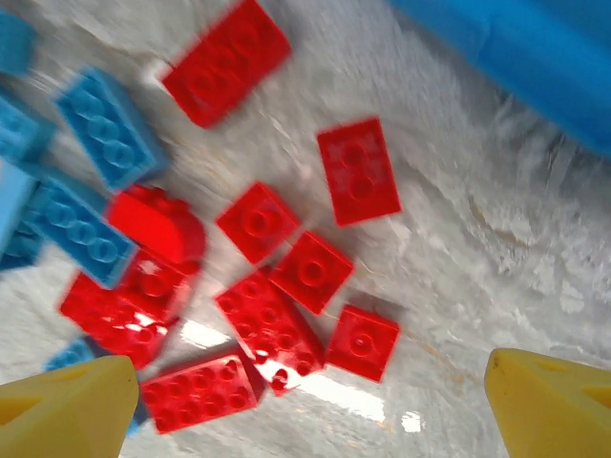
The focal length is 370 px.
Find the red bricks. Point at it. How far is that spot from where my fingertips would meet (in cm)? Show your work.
Where the fingertips would meet: pixel (311, 370), depth: about 9.3 cm
Red bricks: pixel (272, 325), depth: about 19.6 cm
Ahead = object depth - fingertip depth = 19.6 - 9.3 = 10.3 cm
Right of the fingertips: about -1.9 cm
Down from the fingertips: about 1.5 cm
Straight-line distance = sqrt(ahead^2 + right^2 + down^2) = sqrt(10.3^2 + (-1.9)^2 + 1.5^2) = 10.6 cm
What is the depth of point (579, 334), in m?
0.189
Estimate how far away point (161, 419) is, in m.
0.210
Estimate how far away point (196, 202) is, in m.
0.218
